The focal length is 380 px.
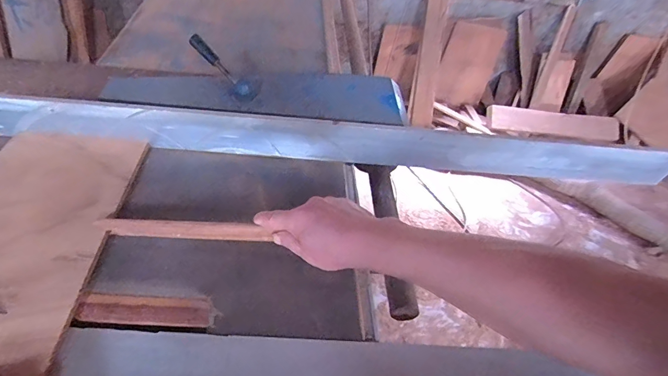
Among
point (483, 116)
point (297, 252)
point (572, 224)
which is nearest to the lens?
point (297, 252)

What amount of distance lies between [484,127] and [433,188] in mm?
592

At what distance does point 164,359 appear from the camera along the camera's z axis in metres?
0.417

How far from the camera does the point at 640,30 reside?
2288mm

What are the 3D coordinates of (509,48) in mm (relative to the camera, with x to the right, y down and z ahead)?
(935, -754, 2134)

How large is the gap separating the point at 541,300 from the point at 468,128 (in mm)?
2037

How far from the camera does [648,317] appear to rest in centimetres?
28.0

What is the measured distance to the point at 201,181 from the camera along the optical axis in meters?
0.598

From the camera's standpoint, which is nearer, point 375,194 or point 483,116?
point 375,194

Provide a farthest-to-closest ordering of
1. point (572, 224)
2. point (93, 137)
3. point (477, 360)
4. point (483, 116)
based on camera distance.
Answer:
1. point (483, 116)
2. point (572, 224)
3. point (93, 137)
4. point (477, 360)

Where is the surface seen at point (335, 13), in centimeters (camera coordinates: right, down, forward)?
(0.2, -52.3, 113.1)

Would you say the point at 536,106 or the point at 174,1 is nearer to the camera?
the point at 174,1

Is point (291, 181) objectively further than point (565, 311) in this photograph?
Yes

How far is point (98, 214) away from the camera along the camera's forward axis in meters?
0.502

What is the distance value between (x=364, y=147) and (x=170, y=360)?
0.420 m

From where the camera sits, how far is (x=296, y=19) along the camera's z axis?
1.073 m

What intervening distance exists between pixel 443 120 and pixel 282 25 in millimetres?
1343

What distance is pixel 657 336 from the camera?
0.280 metres

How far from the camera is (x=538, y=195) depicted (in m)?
1.937

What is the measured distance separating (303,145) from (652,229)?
77.67 inches

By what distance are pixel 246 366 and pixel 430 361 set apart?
209 mm

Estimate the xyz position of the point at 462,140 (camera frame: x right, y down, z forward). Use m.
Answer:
(0.202, -0.077, 0.636)

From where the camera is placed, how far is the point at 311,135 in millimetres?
626
